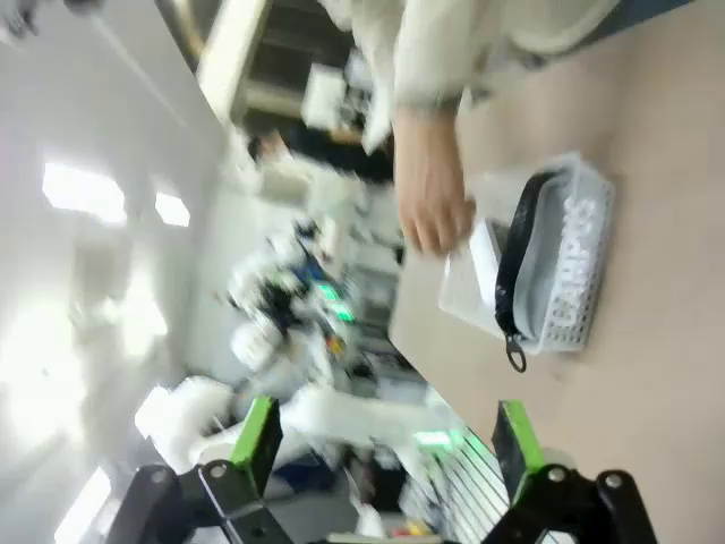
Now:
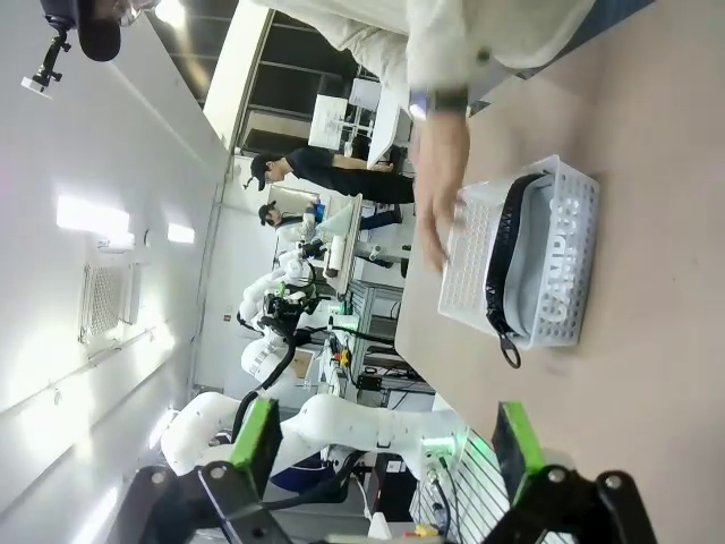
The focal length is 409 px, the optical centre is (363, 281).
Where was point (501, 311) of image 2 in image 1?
[510, 313]
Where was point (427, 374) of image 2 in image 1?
[424, 371]
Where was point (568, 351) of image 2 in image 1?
[575, 356]
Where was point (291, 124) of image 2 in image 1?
[288, 105]
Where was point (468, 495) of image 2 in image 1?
[462, 494]
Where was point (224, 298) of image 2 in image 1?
[215, 278]
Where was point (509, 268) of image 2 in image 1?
[520, 268]
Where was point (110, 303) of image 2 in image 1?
[101, 282]
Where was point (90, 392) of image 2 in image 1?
[78, 372]
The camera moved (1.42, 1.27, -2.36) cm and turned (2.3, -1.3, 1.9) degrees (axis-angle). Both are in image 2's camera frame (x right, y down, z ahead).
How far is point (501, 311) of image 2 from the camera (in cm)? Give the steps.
Same point in image 1: (510, 313)
Lens distortion: too large to triangulate
Estimated depth ≈ 43.0 cm
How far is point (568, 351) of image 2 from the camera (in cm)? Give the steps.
Same point in image 1: (575, 356)
Lens distortion: too large to triangulate
Estimated depth ≈ 43.8 cm
